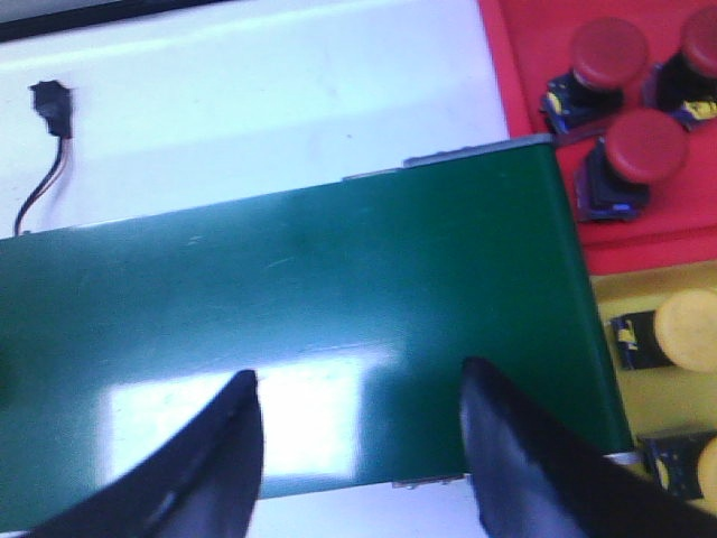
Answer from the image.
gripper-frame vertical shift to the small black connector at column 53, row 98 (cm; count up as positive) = 3.9
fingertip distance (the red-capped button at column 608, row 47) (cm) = 24.8
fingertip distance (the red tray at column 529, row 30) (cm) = 33.3
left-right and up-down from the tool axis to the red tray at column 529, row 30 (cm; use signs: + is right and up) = (11.1, 8.1)
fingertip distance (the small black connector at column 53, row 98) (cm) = 36.1
